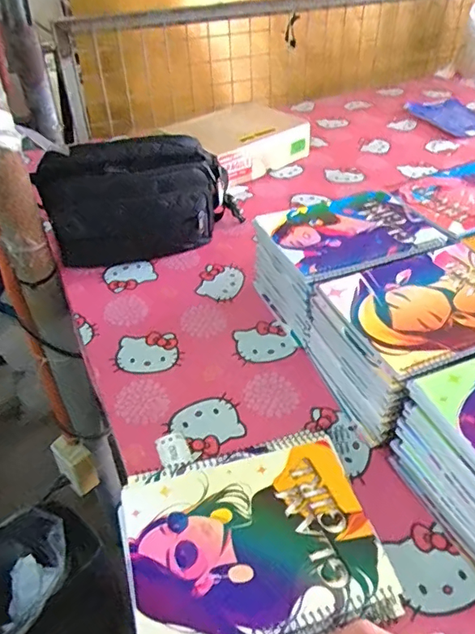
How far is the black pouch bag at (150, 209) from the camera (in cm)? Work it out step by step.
Edge pixels: (47, 217), (228, 177)
Physical size ≈ 28.7 cm
Size in pixels = sqrt((228 - 47)^2 + (217 - 177)^2) = 185 px
Focal length ≈ 510 px
Depth = focal length * physical size / size in pixels = 510 * 28.7 / 185 = 79.1 cm
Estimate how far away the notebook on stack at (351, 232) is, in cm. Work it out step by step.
Edge pixels: (257, 258), (425, 218)
Physical size ≈ 22.2 cm
Size in pixels = sqrt((425 - 257)^2 + (258 - 218)^2) = 173 px
Depth = focal length * physical size / size in pixels = 510 * 22.2 / 173 = 65.4 cm
